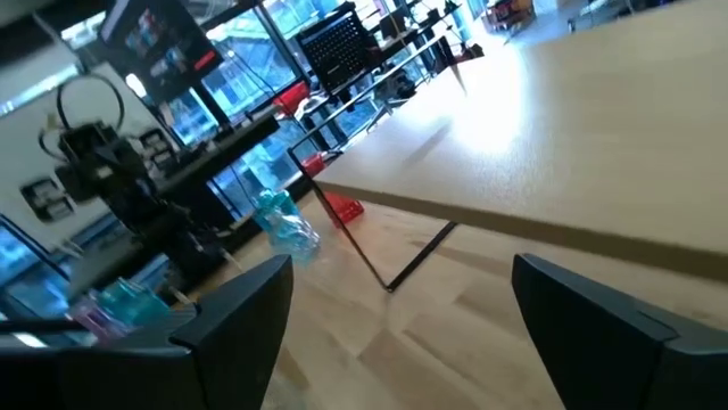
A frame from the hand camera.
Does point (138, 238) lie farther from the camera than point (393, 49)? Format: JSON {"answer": false}
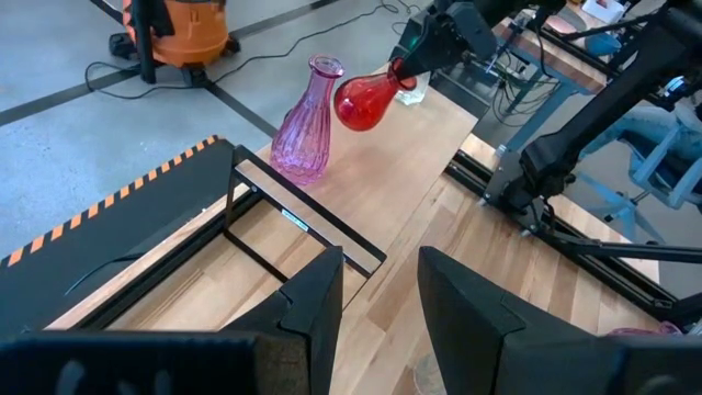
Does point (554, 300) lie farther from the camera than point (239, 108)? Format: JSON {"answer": false}
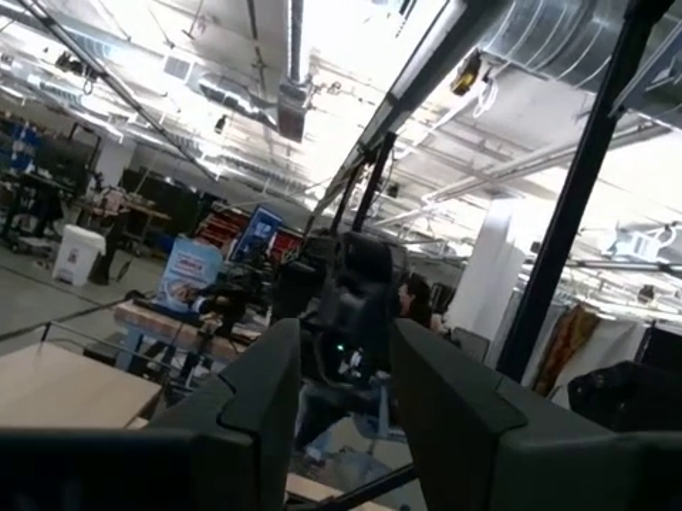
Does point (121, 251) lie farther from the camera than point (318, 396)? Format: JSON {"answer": true}
